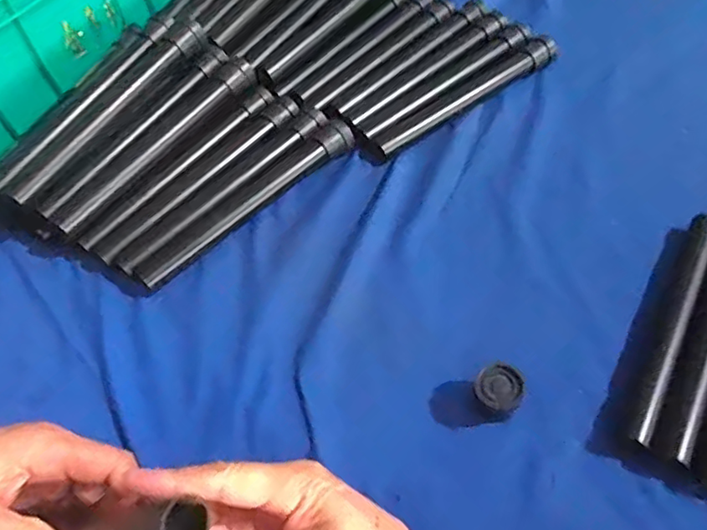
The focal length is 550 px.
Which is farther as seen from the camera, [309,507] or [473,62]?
[473,62]

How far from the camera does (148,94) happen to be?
569mm

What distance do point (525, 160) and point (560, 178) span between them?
0.040m

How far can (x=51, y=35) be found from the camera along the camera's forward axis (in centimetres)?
60.2

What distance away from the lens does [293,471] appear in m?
0.293

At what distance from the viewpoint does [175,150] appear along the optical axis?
56.1 cm

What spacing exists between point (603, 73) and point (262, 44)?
390 millimetres

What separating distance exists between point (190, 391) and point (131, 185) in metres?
0.218

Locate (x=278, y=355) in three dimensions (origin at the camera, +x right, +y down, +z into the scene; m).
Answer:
(-0.059, 0.072, 0.445)

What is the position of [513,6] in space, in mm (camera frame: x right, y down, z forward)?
(207, -336, 701)

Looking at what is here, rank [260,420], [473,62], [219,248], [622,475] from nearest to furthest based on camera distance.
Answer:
[622,475]
[260,420]
[219,248]
[473,62]

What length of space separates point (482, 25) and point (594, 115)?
6.98 inches

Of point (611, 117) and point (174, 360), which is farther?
point (611, 117)

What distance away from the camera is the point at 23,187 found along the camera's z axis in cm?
50.9

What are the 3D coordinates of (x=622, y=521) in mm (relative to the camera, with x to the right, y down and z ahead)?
(172, 164, 340)

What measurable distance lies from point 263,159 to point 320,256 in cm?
12.7

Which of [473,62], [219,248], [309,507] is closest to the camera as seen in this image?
[309,507]

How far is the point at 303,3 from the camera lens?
66.6cm

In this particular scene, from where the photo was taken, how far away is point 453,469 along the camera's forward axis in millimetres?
376

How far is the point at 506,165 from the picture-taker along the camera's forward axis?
54.1cm

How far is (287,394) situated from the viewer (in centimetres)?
42.3

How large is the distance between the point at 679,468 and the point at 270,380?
292 millimetres
